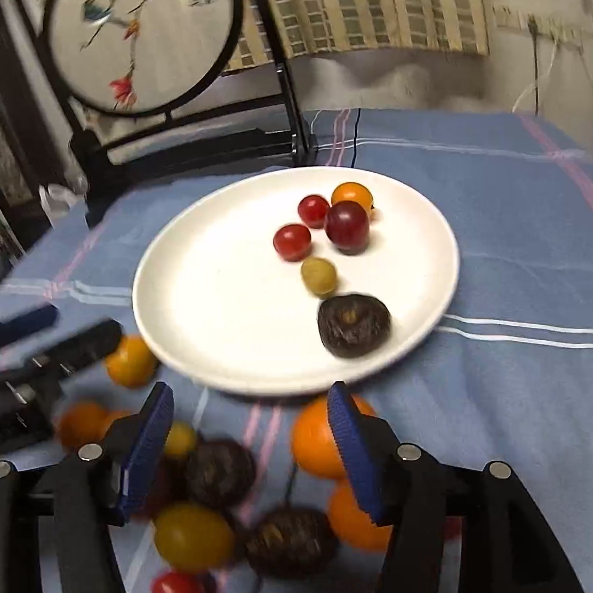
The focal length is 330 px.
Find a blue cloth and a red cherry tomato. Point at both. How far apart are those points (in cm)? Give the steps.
Blue cloth: at (520, 340), depth ≈ 16.2 cm
Red cherry tomato: at (292, 241), depth ≈ 25.4 cm
Gap across the image ≈ 16.3 cm
Depth gap = 25.4 − 16.2 = 9.2 cm
Total distance = √(gap across the image² + depth gap²) = √(16.3² + 9.2²) = 18.7 cm
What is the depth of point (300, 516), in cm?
12.8
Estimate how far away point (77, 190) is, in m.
1.38
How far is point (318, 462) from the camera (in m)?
0.14
